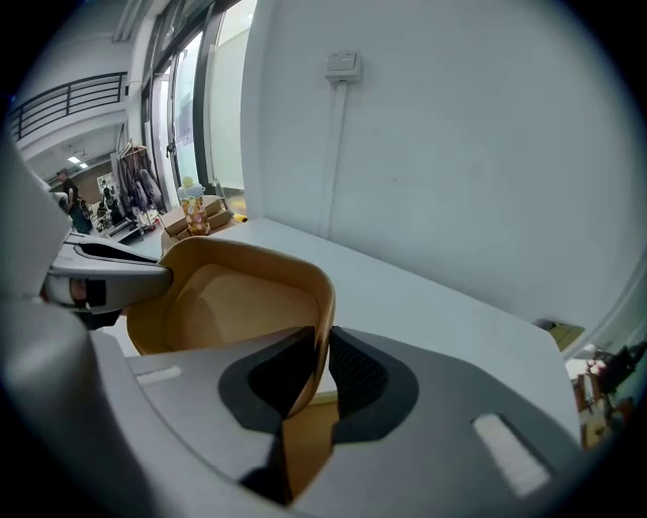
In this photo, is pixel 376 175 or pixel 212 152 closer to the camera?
pixel 376 175

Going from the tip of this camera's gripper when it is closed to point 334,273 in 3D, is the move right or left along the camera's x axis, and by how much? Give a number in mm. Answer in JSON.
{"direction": "right", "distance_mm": 30}

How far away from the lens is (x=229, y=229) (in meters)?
0.482

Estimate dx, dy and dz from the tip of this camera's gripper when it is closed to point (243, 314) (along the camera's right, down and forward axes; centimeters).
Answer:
(-6.7, 0.1, 1.8)

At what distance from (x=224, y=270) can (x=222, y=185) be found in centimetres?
135.4

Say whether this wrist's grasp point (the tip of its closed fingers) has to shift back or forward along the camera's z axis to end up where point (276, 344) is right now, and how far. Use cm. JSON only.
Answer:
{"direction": "back", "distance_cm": 3.1}

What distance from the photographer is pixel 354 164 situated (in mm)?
365

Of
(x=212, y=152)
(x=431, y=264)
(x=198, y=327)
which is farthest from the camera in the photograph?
(x=212, y=152)

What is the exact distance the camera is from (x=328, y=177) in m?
0.410

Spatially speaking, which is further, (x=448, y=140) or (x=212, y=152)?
(x=212, y=152)

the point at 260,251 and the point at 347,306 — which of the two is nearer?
the point at 260,251

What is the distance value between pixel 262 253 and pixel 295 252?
10.93 inches

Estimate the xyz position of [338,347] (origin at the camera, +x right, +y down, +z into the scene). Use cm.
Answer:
(0.9, 5.8, 8.7)

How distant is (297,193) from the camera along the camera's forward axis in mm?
479

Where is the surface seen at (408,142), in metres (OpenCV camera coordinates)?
(0.198, -0.263, 0.281)

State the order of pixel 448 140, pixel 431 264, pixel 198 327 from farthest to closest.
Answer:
pixel 431 264
pixel 448 140
pixel 198 327

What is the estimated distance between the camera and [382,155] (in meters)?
0.324

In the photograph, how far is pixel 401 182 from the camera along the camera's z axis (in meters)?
0.332

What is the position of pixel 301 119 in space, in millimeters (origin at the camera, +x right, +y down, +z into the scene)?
(-64, -386, 351)

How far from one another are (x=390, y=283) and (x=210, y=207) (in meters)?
0.704

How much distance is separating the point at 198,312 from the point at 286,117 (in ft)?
1.725

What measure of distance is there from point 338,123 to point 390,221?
29.3 cm

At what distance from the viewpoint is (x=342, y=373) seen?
0.269 feet

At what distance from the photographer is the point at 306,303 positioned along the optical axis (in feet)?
0.427

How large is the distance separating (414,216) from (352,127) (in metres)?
0.276

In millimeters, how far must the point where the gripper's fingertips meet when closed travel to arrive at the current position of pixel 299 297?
32

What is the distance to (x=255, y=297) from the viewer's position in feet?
0.426
